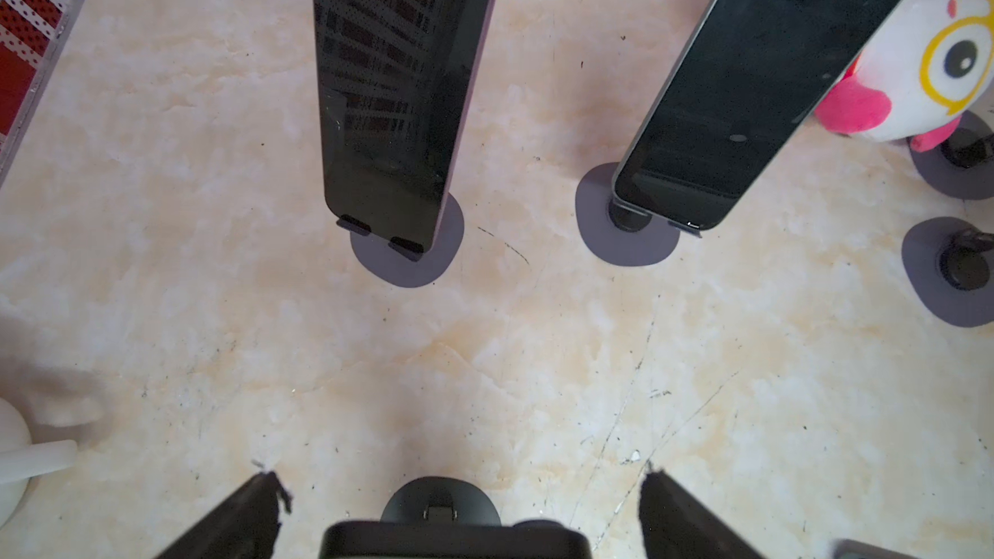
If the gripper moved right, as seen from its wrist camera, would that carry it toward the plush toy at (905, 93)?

yes

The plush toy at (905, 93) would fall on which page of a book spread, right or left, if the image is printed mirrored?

left

